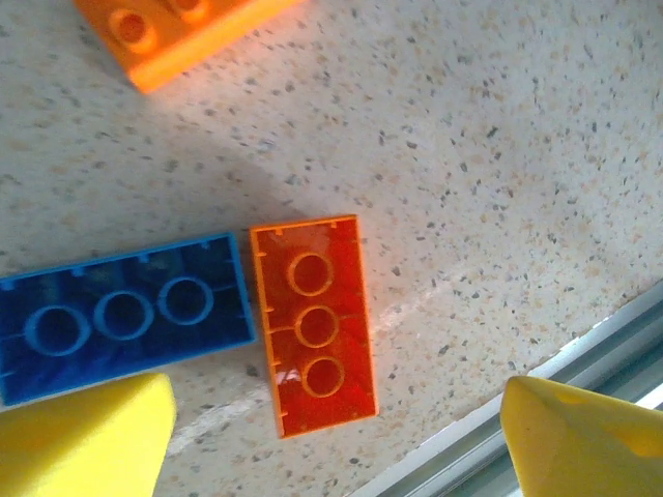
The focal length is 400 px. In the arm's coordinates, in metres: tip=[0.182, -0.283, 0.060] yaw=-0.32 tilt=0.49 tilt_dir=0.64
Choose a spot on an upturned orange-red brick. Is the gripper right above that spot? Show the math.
Upturned orange-red brick: pixel (316, 326)
Where the gripper would land: (309, 354)
Gap right in the image ≈ 0.003 m
Gap up in the image ≈ 0.006 m
Image right, in the arm's axes = (cos(yaw), sin(yaw)) = (cos(-0.32), sin(-0.32)) = (0.949, -0.315)
Image up, in the arm's axes = (-sin(yaw), cos(yaw)) = (0.315, 0.949)
Move = gap right × image right + gap up × image up = 0.003 × (0.949, -0.315) + 0.006 × (0.315, 0.949) = (0.005, 0.005) m
Goal = tip + move = (0.182, -0.283) + (0.005, 0.005) = (0.187, -0.278) m
Distance to move = √(0.005² + 0.005²) = 0.007 m
Lined up (within 0.02 m)? 0.007 < 0.02, so yes
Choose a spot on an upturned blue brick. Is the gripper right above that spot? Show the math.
Upturned blue brick: pixel (119, 316)
Where the gripper would land: (309, 354)
Gap right in the image ≈ -0.054 m
Gap up in the image ≈ 0.013 m
Image right, in the arm's axes = (cos(yaw), sin(yaw)) = (cos(-0.32), sin(-0.32)) = (0.949, -0.315)
Image up, in the arm's axes = (-sin(yaw), cos(yaw)) = (0.315, 0.949)
Move = gap right × image right + gap up × image up = -0.054 × (0.949, -0.315) + 0.013 × (0.315, 0.949) = (-0.047, 0.029) m
Goal = tip + move = (0.182, -0.283) + (-0.047, 0.029) = (0.135, -0.254) m
Distance to move = √((-0.047)² + 0.029²) = 0.055 m
Lined up (within 0.02 m)? 0.055 ≥ 0.02, so no
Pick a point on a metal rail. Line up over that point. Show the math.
Metal rail: pixel (580, 353)
Where the gripper would land: (309, 354)
Gap right in the image ≈ 0.125 m
Gap up in the image ≈ -0.019 m
Image right, in the arm's axes = (cos(yaw), sin(yaw)) = (cos(-0.32), sin(-0.32)) = (0.949, -0.315)
Image up, in the arm's axes = (-sin(yaw), cos(yaw)) = (0.315, 0.949)
Move = gap right × image right + gap up × image up = 0.125 × (0.949, -0.315) + (-0.019) × (0.315, 0.949) = (0.113, -0.057) m
Goal = tip + move = (0.182, -0.283) + (0.113, -0.057) = (0.295, -0.340) m
Distance to move = √(0.113² + (-0.057)²) = 0.127 m
Already lined up (within 0.02 m)? 0.127 ≥ 0.02, so no
